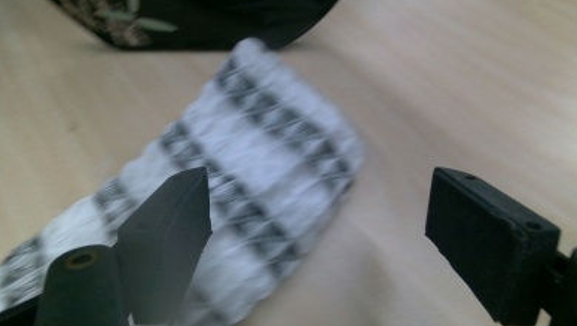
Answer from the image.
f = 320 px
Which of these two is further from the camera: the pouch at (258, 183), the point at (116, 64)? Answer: point at (116, 64)
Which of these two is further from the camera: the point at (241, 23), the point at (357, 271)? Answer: point at (241, 23)
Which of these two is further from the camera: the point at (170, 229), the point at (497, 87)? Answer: point at (497, 87)
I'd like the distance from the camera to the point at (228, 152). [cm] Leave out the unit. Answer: 16.2
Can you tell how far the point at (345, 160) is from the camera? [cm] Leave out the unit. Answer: 15.9
